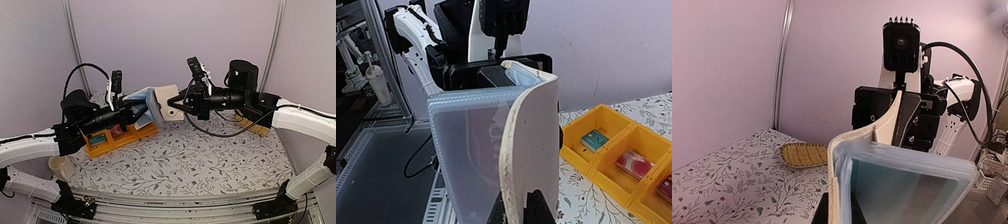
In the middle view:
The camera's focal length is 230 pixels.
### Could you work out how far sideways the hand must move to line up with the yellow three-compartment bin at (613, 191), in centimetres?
From here, 19.5 centimetres right.

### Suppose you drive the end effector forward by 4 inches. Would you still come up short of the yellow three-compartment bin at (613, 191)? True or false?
True

